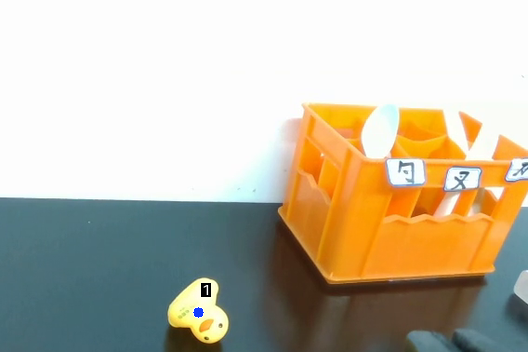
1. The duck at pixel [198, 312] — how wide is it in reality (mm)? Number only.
42
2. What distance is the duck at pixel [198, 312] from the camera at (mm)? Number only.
443
